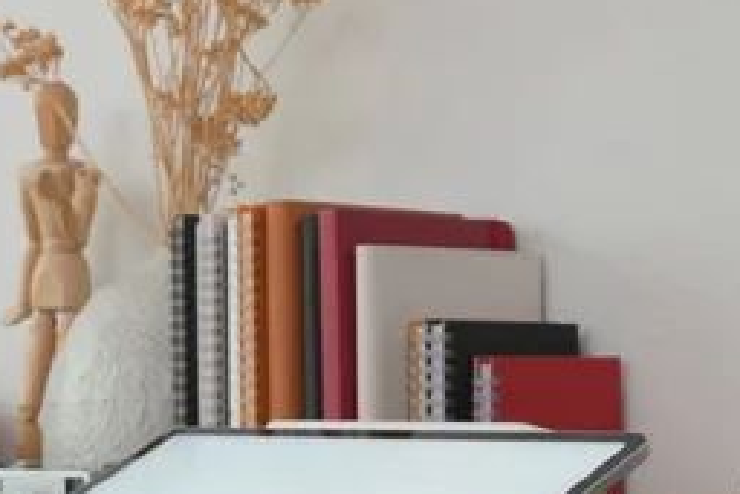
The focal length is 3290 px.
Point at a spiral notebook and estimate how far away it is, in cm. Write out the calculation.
Location: (250, 319)
Endpoints: (250, 209), (250, 426)
Size in pixels = 426 - 209 = 217 px
True size ~ 12.1 cm
Distance from the camera = focal length * true size / size in pixels = 3290 * 12.1 / 217 = 183.5 cm
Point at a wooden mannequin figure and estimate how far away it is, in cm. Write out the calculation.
Location: (53, 252)
Endpoints: (33, 460), (65, 85)
Size in pixels = sqrt((65 - 33)**2 + (460 - 85)**2) = 376 px
True size ~ 24.6 cm
Distance from the camera = focal length * true size / size in pixels = 3290 * 24.6 / 376 = 215.2 cm
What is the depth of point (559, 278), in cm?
191.7
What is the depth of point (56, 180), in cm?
214.2
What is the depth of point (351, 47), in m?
2.047
